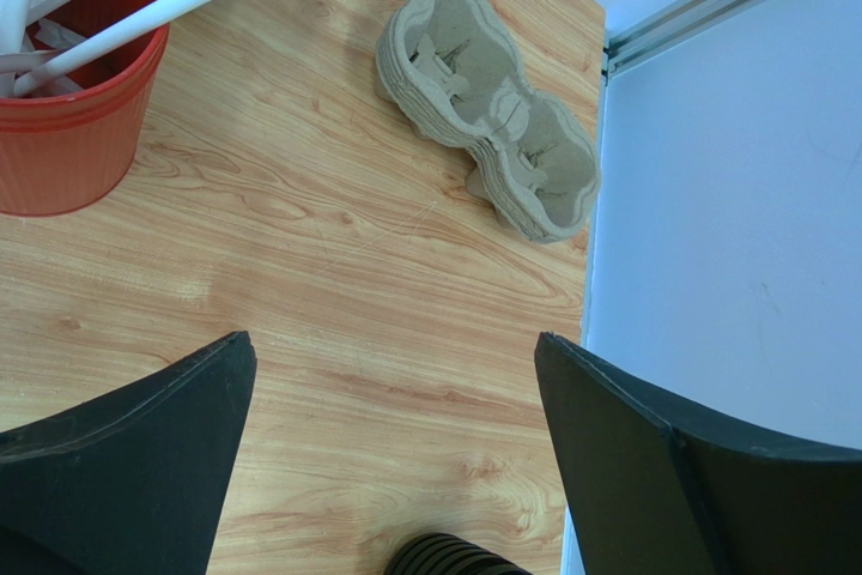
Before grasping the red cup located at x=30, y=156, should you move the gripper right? Nope.
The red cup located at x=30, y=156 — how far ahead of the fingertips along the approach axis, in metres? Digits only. 0.073
